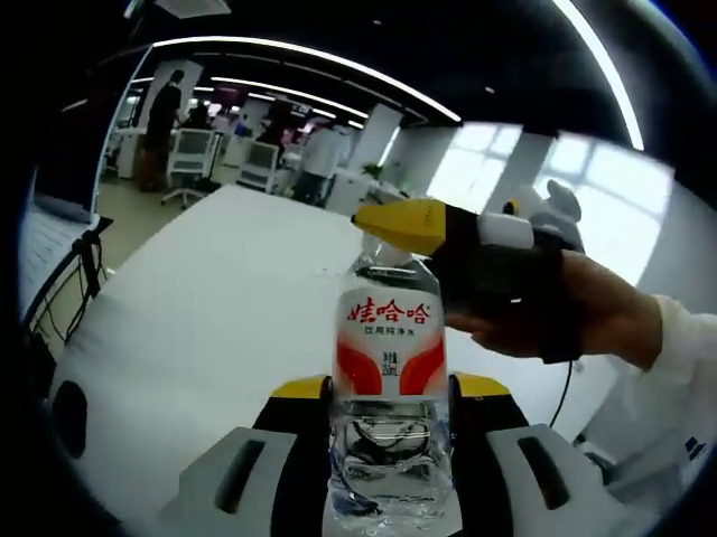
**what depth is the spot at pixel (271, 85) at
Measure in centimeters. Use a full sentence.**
The estimated depth of the spot at pixel (271, 85) from the camera is 369 centimeters.

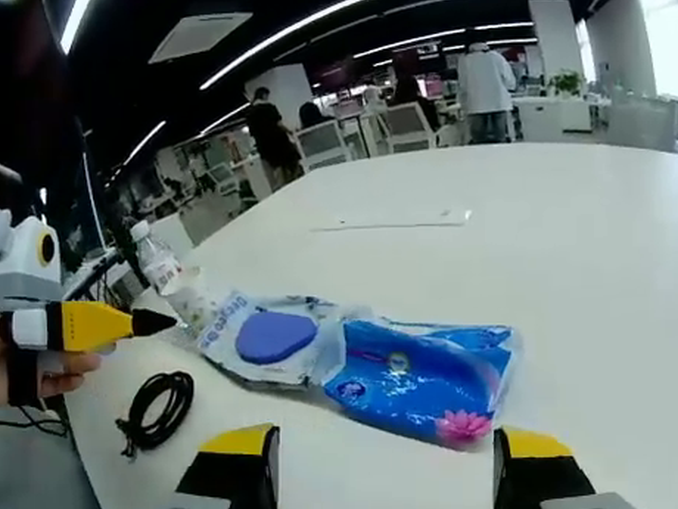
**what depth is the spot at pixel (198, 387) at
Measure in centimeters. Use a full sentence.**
The estimated depth of the spot at pixel (198, 387) from the camera is 31 centimeters.

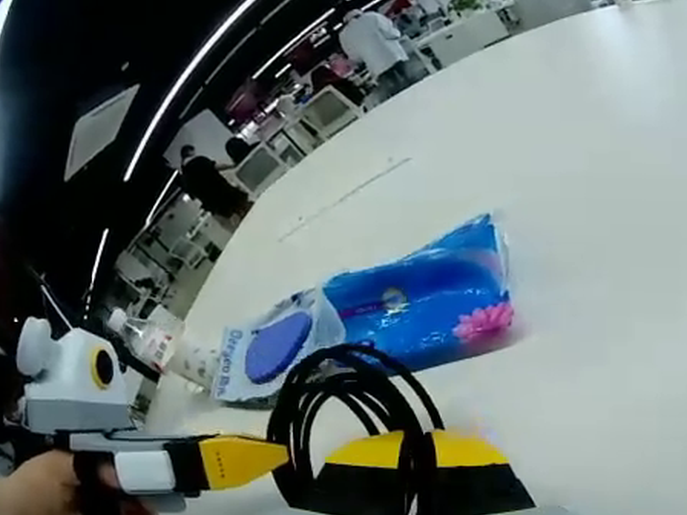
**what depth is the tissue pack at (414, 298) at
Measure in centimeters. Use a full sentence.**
The estimated depth of the tissue pack at (414, 298) from the camera is 22 centimeters.

